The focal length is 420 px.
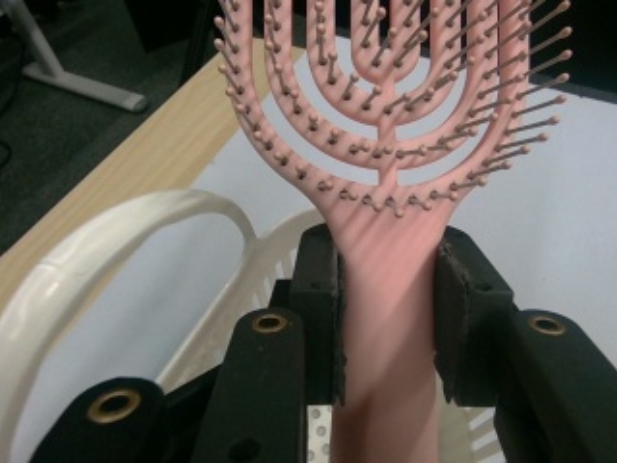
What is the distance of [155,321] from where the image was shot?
24.9 centimetres

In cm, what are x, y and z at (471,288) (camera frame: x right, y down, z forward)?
(2.9, 1.0, 7.2)

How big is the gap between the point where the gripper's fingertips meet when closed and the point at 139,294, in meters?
0.192

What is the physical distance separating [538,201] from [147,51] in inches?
64.17

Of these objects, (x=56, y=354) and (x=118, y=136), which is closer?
(x=56, y=354)

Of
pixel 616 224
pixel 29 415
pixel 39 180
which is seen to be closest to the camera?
pixel 29 415

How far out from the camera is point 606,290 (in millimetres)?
240

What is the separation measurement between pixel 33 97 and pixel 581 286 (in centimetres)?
170.3

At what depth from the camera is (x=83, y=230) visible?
0.085m

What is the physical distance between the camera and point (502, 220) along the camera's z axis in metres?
0.275

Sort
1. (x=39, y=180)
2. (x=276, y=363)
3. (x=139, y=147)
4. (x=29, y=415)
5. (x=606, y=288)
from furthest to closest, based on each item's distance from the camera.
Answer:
(x=39, y=180) > (x=139, y=147) > (x=606, y=288) > (x=29, y=415) > (x=276, y=363)

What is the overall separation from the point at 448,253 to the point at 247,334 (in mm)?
44

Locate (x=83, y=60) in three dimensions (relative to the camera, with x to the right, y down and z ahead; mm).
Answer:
(-810, -619, 1585)

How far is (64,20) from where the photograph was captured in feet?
5.763

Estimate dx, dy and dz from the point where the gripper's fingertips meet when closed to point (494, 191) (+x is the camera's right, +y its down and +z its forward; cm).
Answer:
(11.4, -3.6, 17.7)

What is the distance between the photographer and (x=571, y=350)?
6.0 centimetres

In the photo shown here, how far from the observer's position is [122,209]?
0.298ft

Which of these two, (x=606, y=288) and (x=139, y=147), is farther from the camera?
(x=139, y=147)

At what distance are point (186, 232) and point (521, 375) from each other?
9.82 inches

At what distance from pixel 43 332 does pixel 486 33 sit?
9.6 centimetres

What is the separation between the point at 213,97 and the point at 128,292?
21.2 cm

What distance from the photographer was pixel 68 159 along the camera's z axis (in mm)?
1289

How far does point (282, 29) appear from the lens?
0.075m

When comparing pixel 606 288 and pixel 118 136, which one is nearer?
pixel 606 288

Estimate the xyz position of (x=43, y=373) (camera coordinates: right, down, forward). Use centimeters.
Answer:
(-14.0, 7.5, 23.3)

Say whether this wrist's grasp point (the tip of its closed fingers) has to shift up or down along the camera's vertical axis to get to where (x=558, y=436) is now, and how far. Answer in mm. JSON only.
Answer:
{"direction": "down", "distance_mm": 19}

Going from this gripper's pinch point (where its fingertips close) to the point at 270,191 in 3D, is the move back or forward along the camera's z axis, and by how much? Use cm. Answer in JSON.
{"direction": "forward", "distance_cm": 18.8}
